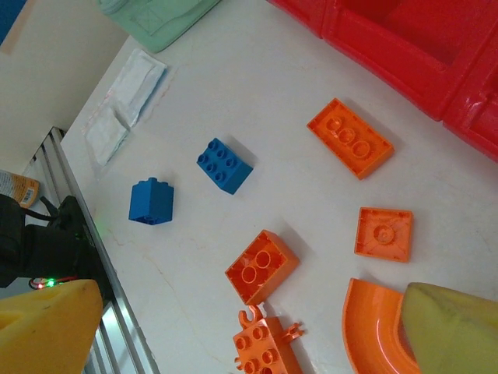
[request] If a scanner swept across the photo starting from its right edge, which would it reach first, the upturned block at pixel column 261, row 266 or the white packet at pixel column 124, row 105?
A: the white packet B: the upturned block
[reply] B
[request] Suppose the white packet at pixel column 124, row 105 stays put and the upturned block at pixel column 261, row 266 gets nudged away from it. Seen from the camera, does the upturned block at pixel column 261, row 266 slide right or left?
A: left B: right
[reply] B
[request] In a camera frame with z pointing forward, is the z-offset from the white packet at pixel column 124, row 105 to the upturned block at pixel column 261, row 266 negative or positive?
A: negative B: positive
[reply] A
[request] A laser rangefinder at the camera fires one pulse that strikes both the upturned block at pixel column 261, row 266 and the white packet at pixel column 124, row 105. Does the reflection off the upturned block at pixel column 261, row 266 come back earlier?
A: yes B: no
[reply] A
[request] Measuring in pixels up from the bottom edge of the photo, is the upturned block at pixel column 261, row 266 at a lesser height than the white packet at pixel column 124, row 105?
A: no B: yes
[reply] B
